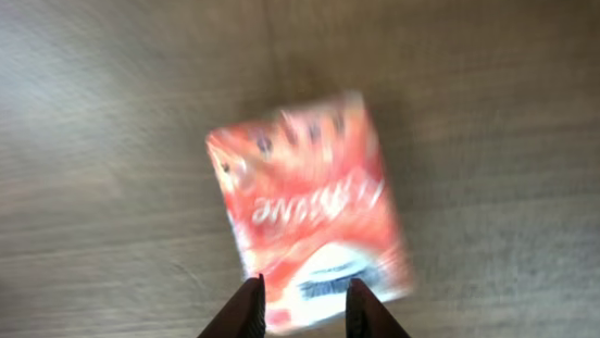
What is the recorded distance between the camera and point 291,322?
0.128 m

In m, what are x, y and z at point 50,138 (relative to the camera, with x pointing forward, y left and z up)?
(0.148, 0.104, 0.013)

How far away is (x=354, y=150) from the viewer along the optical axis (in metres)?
0.121

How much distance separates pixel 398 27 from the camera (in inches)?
5.13

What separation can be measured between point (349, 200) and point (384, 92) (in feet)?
0.149

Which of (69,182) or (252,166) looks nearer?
(252,166)

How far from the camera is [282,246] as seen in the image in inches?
4.87

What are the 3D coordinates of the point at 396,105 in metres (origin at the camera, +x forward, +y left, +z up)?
(0.137, -0.038, 0.025)

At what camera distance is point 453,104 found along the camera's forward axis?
136 mm

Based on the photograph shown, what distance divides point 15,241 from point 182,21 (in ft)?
0.411

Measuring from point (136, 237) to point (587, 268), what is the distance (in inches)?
7.79

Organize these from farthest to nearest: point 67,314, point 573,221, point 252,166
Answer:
point 67,314 > point 573,221 > point 252,166

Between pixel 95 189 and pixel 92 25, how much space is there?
0.067 metres

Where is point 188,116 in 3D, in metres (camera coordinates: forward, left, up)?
(0.142, 0.045, 0.021)

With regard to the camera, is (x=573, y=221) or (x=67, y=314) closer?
(x=573, y=221)

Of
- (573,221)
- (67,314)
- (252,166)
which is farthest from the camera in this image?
(67,314)

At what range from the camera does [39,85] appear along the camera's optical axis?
5.61 inches

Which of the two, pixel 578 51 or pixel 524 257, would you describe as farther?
pixel 524 257

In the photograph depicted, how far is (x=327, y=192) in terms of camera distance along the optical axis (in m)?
0.122

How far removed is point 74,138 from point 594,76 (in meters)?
0.208

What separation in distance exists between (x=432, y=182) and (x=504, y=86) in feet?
0.150

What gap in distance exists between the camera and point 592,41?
12.8 centimetres

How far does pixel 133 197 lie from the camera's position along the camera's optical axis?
15.2cm
